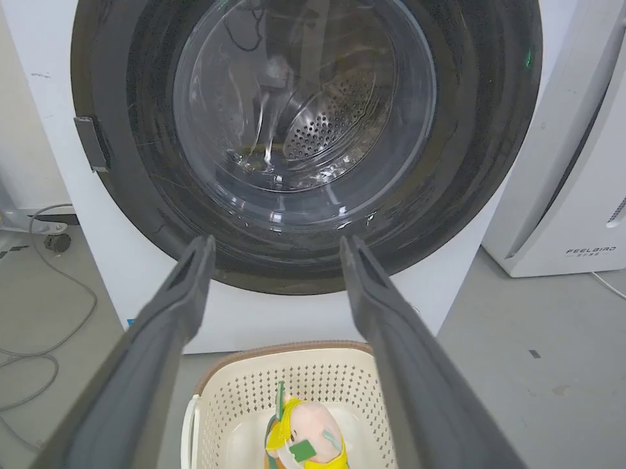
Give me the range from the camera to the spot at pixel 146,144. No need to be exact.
34 centimeters
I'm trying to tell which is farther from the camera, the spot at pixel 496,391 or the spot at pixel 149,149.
The spot at pixel 496,391
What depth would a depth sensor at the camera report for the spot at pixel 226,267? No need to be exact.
45 centimeters
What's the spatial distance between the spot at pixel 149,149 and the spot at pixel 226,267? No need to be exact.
19 centimeters
